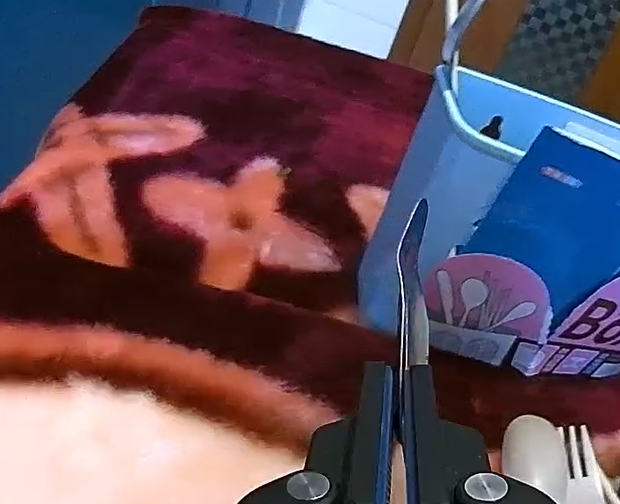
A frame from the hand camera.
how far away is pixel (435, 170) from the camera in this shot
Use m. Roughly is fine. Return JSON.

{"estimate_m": 0.19}

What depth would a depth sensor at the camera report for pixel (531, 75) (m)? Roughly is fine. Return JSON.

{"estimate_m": 1.37}

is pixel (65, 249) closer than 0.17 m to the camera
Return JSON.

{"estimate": false}

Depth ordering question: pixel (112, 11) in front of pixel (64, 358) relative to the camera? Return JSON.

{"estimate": false}

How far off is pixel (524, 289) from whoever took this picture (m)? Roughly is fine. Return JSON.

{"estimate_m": 0.19}

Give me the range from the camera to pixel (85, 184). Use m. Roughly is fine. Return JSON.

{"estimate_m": 0.26}

